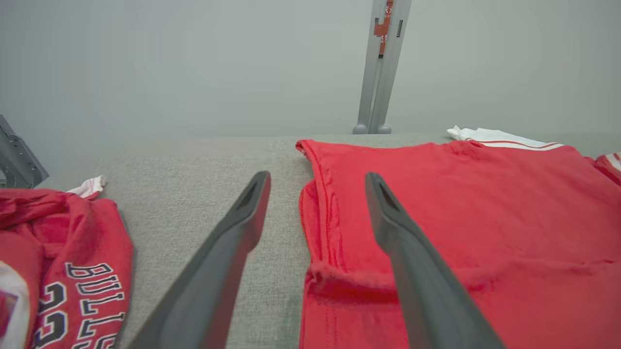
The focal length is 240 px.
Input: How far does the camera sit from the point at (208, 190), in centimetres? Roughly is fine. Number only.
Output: 25
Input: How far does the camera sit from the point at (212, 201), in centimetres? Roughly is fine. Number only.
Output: 24
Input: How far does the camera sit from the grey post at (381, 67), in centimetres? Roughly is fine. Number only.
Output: 58
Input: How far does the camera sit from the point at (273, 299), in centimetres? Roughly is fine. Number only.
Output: 16
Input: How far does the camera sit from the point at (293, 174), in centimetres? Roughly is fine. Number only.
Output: 27
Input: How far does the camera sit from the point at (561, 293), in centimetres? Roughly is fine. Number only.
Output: 15
